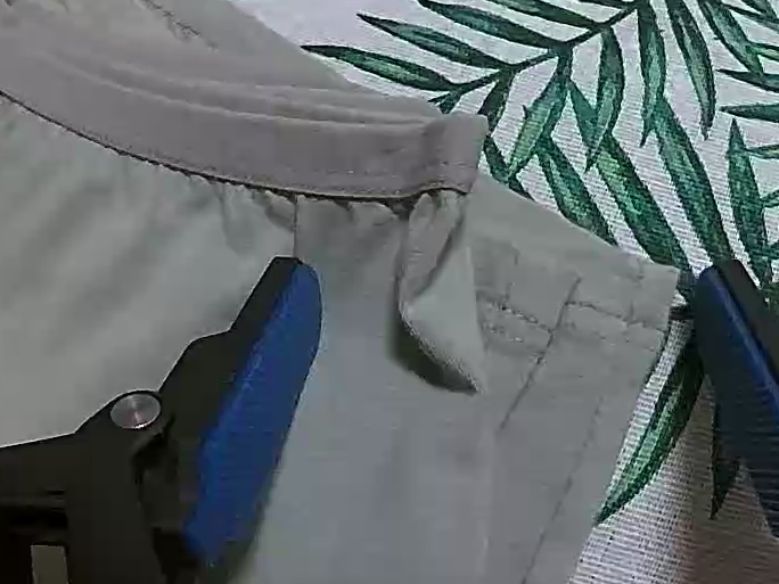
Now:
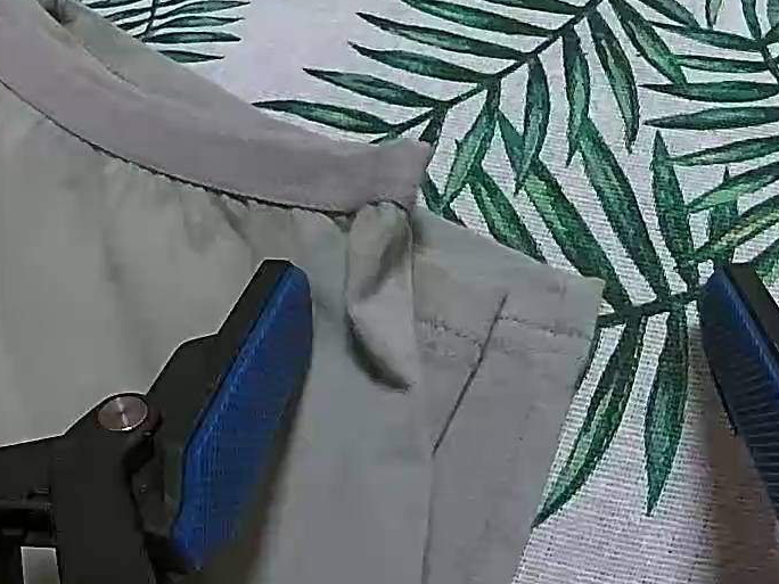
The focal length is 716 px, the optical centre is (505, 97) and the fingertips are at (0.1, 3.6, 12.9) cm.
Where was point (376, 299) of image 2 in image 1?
[433, 290]
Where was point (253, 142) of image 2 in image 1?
[291, 129]
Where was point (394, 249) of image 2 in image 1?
[453, 239]
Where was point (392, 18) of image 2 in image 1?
out of view
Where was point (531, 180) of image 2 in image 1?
[603, 157]
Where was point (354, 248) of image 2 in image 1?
[410, 238]
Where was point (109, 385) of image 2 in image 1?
[124, 383]
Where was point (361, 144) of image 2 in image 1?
[417, 113]
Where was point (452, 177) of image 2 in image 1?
[519, 145]
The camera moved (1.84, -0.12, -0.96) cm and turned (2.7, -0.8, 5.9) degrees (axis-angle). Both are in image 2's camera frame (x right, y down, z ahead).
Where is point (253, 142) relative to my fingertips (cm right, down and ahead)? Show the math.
In image 1: (291, 129)
Lens distortion: too large to triangulate
Depth by eye: about 15.4 cm
Right of the camera: about -5.7 cm
Down from the camera: about 1.0 cm
From the fingertips = (right, down, depth) - fingertips = (-5.7, 1.0, 15.4) - (0.1, 3.6, 12.9) = (-5.8, -2.6, 2.5) cm
Between the fingers? no
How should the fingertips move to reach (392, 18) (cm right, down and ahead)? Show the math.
In image 1: out of view, so can't triangulate
Depth by eye: about 19.8 cm
Right of the camera = (x - centre x) * depth / focal length = (392 - 505) * 19.8 / 716 = -3.1 cm
Down from the camera = (y - centre y) * depth / focal length = (18 - 97) * 19.8 / 716 = -2.2 cm
From the fingertips = (right, down, depth) - fingertips = (-3.1, -2.2, 19.8) - (0.1, 3.6, 12.9) = (-3.2, -5.8, 6.9) cm
Between the fingers? no
